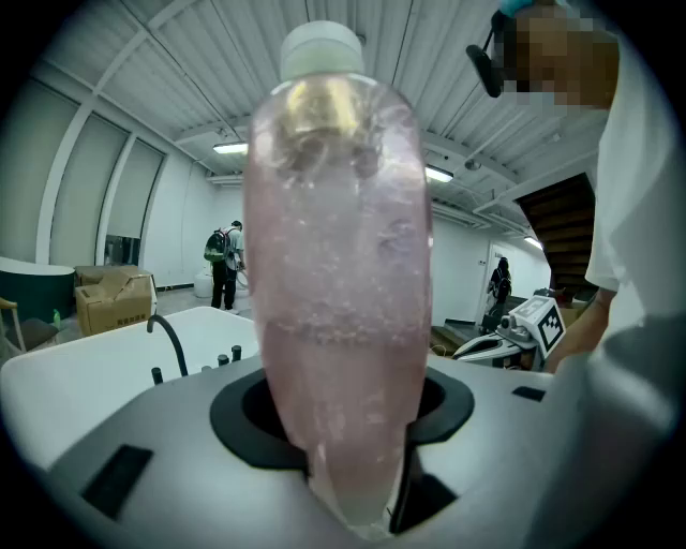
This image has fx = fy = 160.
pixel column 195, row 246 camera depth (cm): 283
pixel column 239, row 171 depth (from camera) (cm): 299
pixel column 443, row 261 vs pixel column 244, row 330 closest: pixel column 244, row 330
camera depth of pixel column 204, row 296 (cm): 254
